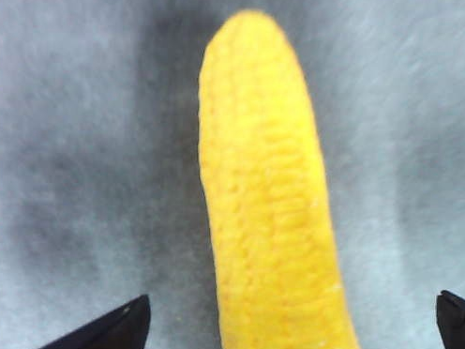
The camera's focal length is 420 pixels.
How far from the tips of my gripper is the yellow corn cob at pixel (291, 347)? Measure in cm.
1.3

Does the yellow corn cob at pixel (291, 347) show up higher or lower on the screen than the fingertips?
lower

